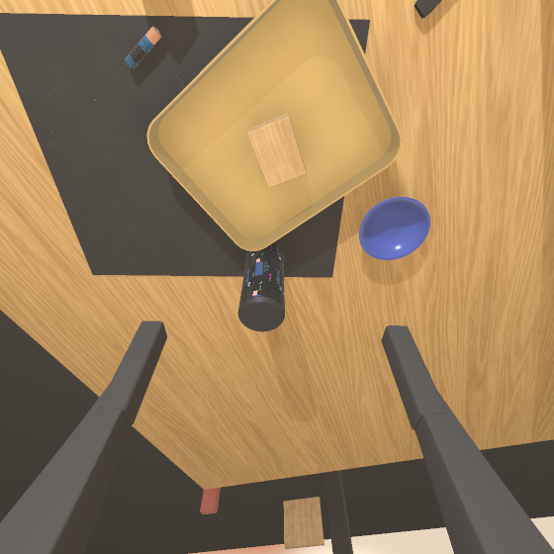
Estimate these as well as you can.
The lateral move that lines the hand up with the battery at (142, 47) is 13.4 centimetres left.
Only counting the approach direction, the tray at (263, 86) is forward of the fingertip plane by 29.3 centimetres.
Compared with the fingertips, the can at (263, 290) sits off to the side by 1.5 centimetres left.
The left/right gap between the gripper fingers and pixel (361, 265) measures 12.7 centimetres right.
